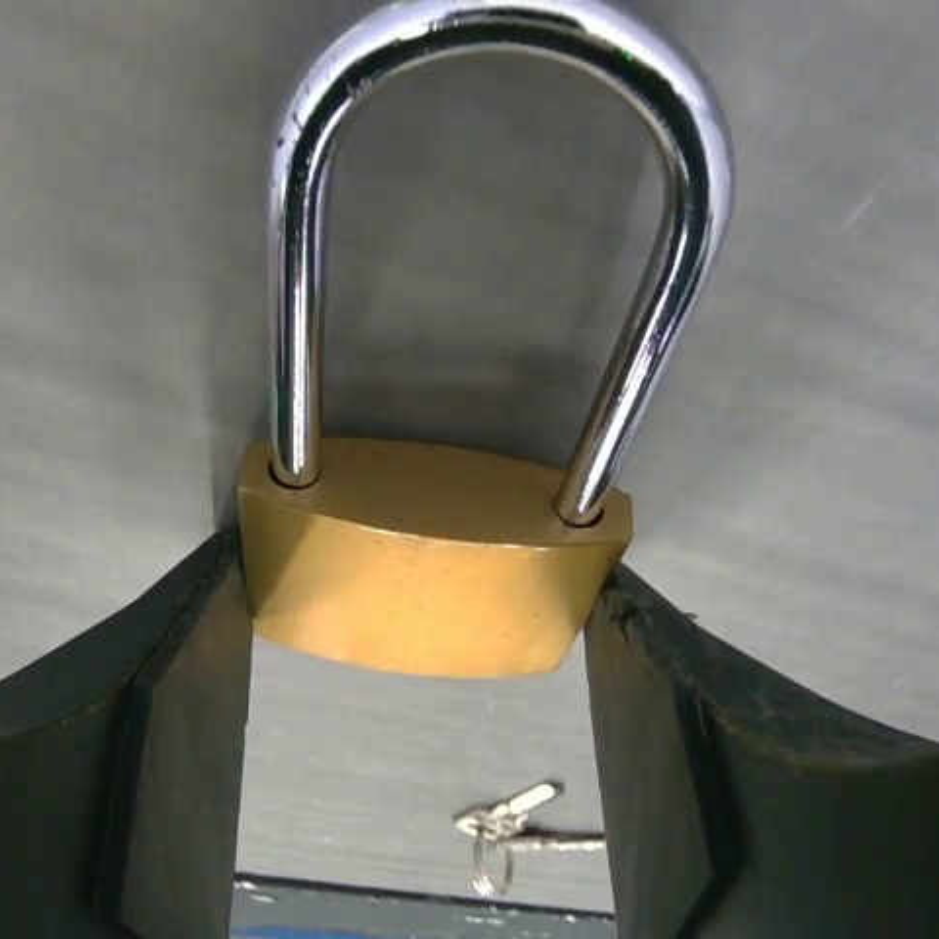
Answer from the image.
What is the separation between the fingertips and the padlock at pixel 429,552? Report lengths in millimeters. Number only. 31
